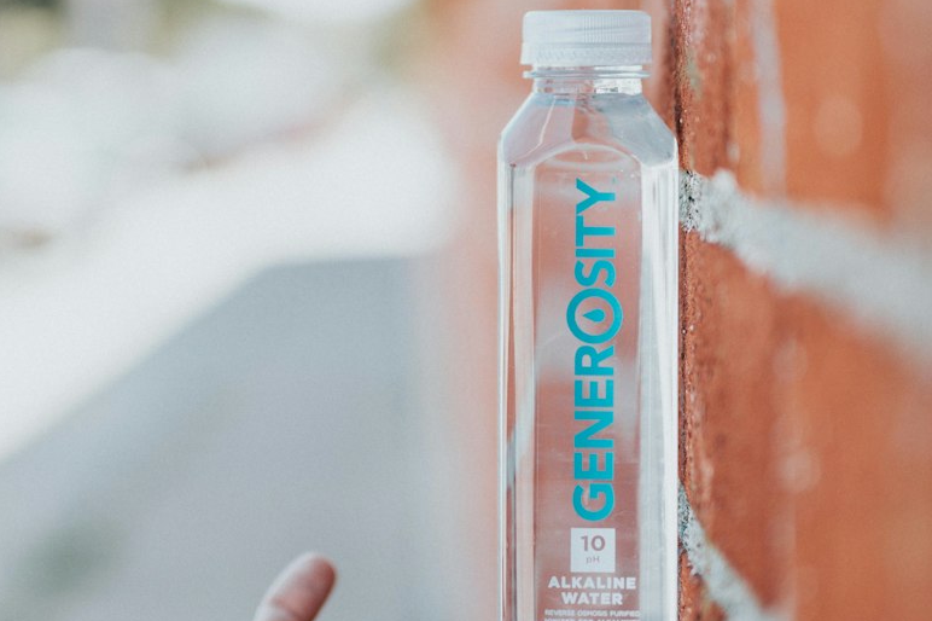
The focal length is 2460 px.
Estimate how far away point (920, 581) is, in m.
0.496
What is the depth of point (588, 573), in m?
0.713
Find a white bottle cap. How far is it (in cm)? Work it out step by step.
Pixel: (587, 38)
Edge pixels: (522, 38), (650, 39)
Span in the image = √((650 − 522)² + (39 − 38)²) = 128 px
Real span ≈ 3.8 cm
Distance from the camera = focal length × real span / span in the image = 2460 × 3.8 / 128 = 73.0 cm
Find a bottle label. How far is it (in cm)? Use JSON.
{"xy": [584, 415], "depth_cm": 71.0}
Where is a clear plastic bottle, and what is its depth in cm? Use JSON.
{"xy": [587, 358], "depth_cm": 71.2}
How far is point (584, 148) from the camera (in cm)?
73.1
